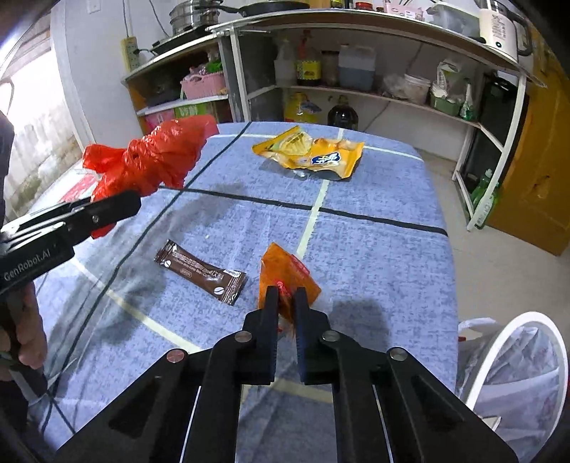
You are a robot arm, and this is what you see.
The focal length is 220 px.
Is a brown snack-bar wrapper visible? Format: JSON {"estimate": true}
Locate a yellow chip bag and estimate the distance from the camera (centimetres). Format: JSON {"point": [310, 152], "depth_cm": 27}
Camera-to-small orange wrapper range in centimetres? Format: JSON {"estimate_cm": 13}
